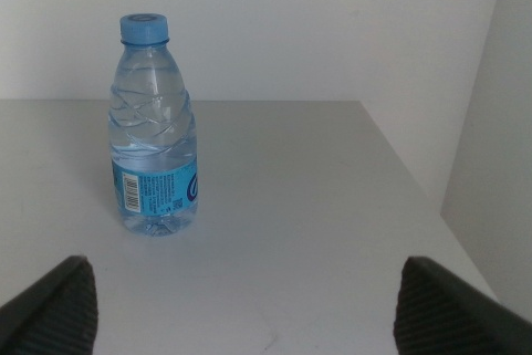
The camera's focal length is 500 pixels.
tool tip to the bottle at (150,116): 247 mm
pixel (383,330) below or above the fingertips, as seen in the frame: below
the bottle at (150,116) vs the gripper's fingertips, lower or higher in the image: higher
